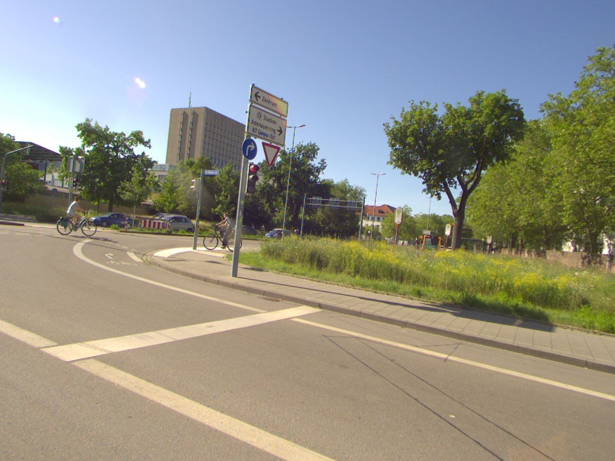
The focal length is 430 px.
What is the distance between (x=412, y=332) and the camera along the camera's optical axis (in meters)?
8.33

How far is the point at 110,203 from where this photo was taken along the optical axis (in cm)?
5566

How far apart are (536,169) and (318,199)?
3909 centimetres

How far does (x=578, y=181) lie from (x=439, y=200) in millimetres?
14734

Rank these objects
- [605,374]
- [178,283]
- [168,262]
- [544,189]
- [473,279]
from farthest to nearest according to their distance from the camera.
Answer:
[544,189]
[168,262]
[473,279]
[178,283]
[605,374]

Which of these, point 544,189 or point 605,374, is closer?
point 605,374

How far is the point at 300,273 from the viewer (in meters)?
13.6

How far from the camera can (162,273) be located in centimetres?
1206

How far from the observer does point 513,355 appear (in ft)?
24.8

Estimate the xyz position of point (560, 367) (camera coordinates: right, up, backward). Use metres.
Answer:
(4.11, -2.14, -7.18)

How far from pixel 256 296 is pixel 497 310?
19.7 ft

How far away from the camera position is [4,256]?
1090 centimetres

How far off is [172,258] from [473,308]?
10239 mm

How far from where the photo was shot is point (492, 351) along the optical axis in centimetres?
769

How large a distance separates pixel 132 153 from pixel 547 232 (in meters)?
54.3

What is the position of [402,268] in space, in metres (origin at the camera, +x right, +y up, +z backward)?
(2.99, -1.15, -13.77)

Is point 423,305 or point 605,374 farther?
point 423,305

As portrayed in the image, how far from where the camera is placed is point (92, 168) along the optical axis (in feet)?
163

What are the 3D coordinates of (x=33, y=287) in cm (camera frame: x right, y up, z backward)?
(-508, -101, -761)

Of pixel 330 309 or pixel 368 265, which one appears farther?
pixel 368 265

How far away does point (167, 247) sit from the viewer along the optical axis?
61.8 ft

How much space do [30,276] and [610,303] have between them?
1377cm

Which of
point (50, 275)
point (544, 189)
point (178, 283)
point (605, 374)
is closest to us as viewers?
point (605, 374)
